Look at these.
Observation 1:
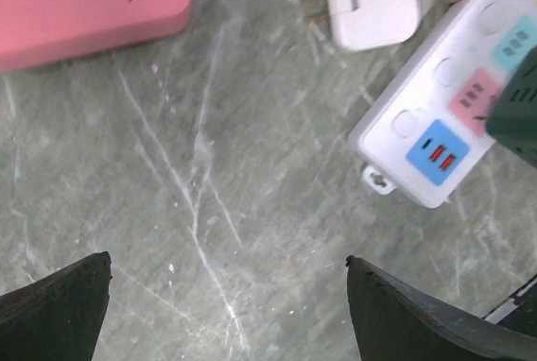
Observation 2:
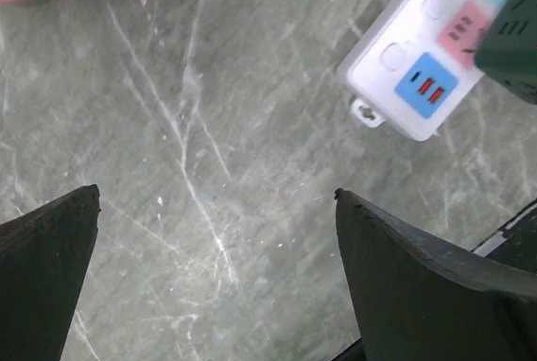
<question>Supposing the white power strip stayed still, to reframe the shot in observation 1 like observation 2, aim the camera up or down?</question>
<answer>down</answer>
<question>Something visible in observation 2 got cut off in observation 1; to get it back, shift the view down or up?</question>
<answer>down</answer>
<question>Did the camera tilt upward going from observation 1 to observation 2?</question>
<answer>no</answer>
